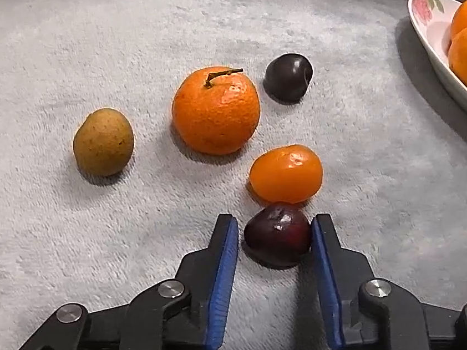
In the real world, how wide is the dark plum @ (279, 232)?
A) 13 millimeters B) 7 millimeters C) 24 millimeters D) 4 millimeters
C
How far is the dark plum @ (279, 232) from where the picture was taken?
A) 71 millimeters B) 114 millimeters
B
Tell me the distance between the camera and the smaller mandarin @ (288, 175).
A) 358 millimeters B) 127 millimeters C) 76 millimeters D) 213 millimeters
B
